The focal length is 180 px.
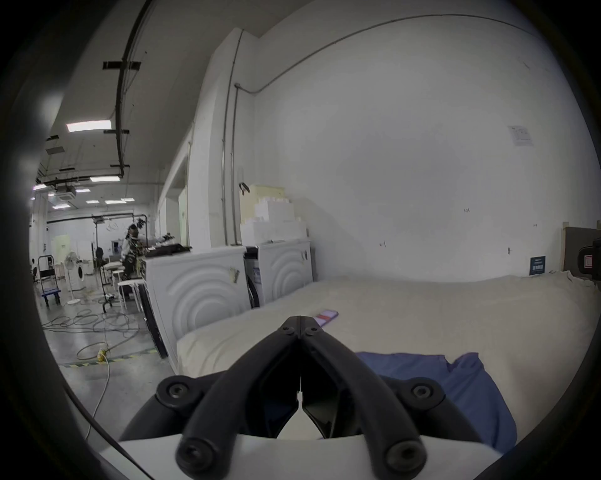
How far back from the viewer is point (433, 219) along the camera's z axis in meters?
0.984

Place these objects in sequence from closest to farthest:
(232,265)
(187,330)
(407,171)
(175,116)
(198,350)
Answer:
(198,350), (187,330), (232,265), (407,171), (175,116)

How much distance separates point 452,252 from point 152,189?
24.170ft

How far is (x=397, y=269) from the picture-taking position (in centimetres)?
117.9

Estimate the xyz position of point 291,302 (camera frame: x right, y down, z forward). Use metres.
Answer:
(-0.052, 0.349, 0.962)

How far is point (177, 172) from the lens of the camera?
278.5cm

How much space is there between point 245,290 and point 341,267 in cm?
83.7

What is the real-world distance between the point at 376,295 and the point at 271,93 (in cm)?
264.1

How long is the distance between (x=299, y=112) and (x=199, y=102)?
6.720ft

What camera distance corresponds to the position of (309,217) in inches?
65.47

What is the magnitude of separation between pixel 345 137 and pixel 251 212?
103.2 cm

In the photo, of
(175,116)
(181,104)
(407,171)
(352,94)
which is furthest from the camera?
(175,116)

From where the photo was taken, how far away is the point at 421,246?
41.43 inches

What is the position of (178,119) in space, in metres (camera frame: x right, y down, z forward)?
(-2.787, -2.752, 2.768)

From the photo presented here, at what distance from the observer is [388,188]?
3.843 ft

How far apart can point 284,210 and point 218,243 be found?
878 millimetres

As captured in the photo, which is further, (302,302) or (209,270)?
(302,302)

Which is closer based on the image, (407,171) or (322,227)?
(407,171)

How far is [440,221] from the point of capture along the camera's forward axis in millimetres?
950

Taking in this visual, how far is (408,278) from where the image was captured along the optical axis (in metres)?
1.122

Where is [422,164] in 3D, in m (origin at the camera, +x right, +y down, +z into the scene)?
(0.847, -0.533, 0.980)

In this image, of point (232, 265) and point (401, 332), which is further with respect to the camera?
point (232, 265)

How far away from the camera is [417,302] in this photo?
0.717 m
